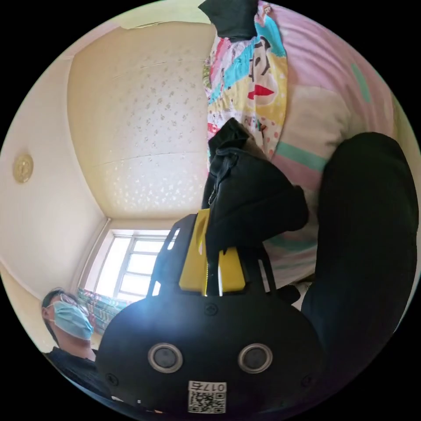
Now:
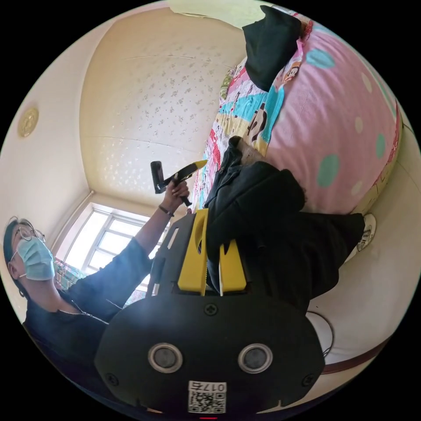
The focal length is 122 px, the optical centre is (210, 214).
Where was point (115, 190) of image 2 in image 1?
[130, 213]
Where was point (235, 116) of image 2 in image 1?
[229, 88]
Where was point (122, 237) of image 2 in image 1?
[148, 256]
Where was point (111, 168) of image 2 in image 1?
[121, 192]
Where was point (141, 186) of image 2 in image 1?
[155, 201]
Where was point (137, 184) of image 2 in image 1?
[150, 201]
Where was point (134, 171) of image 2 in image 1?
[144, 188]
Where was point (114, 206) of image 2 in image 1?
[134, 228]
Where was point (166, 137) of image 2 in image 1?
[166, 145]
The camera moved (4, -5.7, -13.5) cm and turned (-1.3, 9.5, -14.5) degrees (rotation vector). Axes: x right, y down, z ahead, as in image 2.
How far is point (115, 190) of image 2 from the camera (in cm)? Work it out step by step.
Match in image 1: (130, 213)
Lens distortion: too large to triangulate
Depth ≈ 249.5 cm
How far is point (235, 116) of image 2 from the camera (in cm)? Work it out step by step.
Match in image 1: (229, 88)
Lens distortion: too large to triangulate
Depth ≈ 56.5 cm
